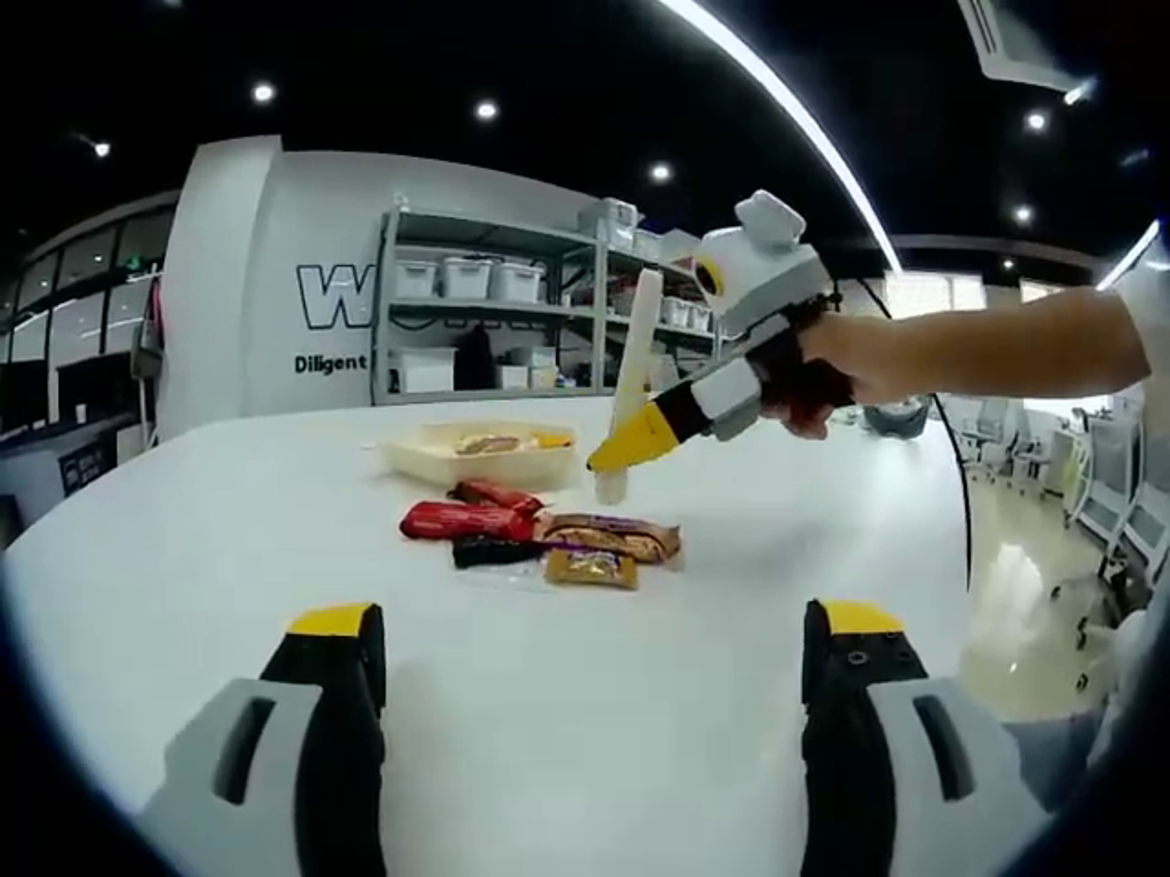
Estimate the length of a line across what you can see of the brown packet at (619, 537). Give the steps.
Physical size ≈ 8.8 cm
Endpoints: (536, 522), (679, 548)
Apparent size = sqrt((679 - 536)^2 + (548 - 522)^2) = 145 px
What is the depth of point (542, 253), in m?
2.784
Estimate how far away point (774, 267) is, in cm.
19.0
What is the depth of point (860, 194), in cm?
220.8
